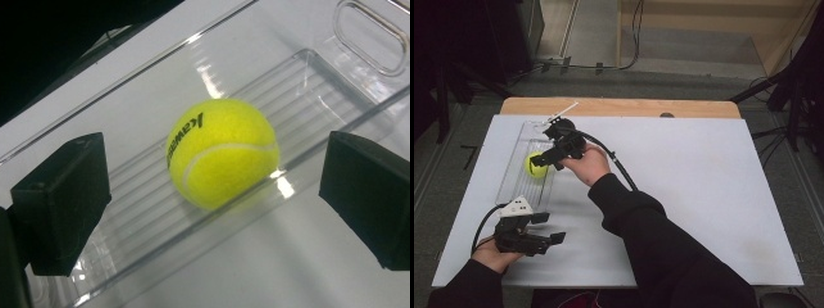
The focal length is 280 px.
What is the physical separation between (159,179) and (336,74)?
15.9 cm

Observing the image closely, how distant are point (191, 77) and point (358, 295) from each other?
0.650ft

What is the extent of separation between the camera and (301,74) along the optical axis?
0.736 ft

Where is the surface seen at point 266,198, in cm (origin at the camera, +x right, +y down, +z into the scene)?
(4.3, 3.1, 19.4)

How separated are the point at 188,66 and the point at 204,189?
0.469ft

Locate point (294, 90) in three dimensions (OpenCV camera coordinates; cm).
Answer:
(7.0, -5.0, 22.1)

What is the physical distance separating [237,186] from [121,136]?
0.132 metres

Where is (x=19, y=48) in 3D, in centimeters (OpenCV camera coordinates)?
(-66.7, -38.1, 97.3)

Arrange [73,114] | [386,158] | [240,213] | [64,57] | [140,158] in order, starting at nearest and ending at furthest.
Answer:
[386,158], [73,114], [240,213], [140,158], [64,57]

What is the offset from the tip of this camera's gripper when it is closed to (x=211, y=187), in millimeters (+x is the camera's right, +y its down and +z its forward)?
(-1, 12, 35)

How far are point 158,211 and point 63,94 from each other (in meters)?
0.165

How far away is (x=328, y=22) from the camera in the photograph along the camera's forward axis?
0.240 m

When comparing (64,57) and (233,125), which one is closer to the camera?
(233,125)

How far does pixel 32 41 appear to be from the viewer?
98.7 cm

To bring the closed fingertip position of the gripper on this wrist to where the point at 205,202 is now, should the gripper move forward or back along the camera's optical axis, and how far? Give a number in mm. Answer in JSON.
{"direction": "forward", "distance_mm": 42}

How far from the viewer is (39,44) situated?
3.312ft

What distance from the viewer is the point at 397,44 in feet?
0.720

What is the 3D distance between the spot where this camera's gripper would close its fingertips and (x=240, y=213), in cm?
9.0

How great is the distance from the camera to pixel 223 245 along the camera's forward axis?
188 millimetres

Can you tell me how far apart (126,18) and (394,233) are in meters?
1.300

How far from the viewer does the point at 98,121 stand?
180mm

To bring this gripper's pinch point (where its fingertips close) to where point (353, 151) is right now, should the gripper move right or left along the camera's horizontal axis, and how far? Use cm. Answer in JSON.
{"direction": "right", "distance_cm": 3.9}

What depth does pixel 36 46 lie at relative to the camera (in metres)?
1.008

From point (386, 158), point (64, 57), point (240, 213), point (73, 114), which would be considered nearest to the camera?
point (386, 158)

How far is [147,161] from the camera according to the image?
0.223 m

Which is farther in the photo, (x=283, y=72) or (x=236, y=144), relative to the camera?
(x=283, y=72)
